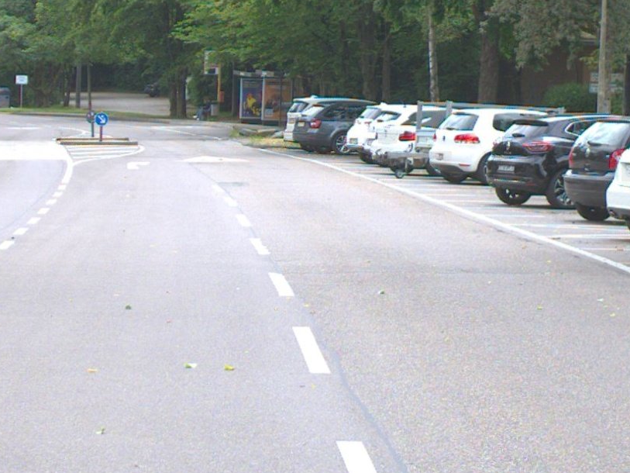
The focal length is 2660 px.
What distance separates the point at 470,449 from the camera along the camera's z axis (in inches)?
457

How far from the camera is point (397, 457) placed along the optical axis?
36.4 feet

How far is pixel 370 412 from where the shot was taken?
12799 mm

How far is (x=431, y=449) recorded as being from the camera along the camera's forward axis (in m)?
11.5

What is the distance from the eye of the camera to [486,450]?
11.5 metres

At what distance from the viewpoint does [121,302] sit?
19623 mm

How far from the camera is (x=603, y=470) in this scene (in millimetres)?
10915

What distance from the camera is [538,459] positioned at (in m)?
11.2
